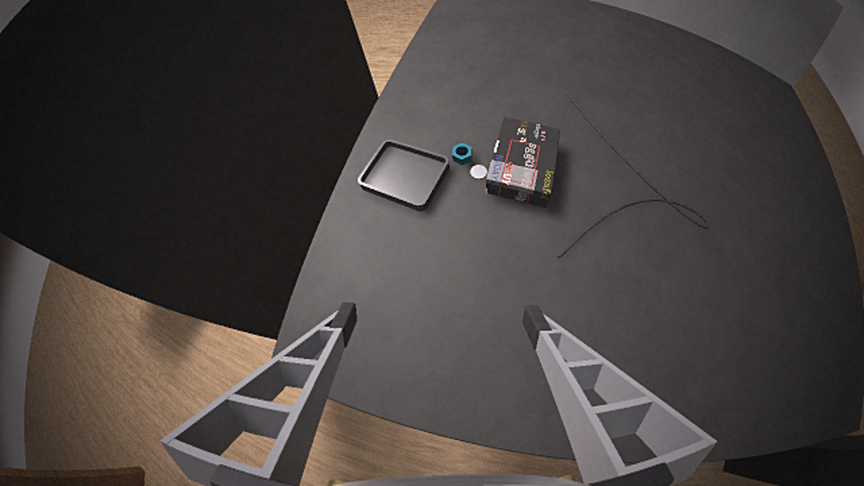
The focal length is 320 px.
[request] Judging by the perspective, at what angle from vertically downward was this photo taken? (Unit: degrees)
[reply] 24 degrees.
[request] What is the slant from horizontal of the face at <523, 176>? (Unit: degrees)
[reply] 0 degrees.
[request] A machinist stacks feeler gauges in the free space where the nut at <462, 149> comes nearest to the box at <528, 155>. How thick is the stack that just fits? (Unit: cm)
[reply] 3.1 cm.
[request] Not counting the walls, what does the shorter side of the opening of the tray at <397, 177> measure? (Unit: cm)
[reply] 7.5 cm.
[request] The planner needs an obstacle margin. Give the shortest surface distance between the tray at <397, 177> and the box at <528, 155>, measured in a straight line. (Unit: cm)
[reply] 5.7 cm.
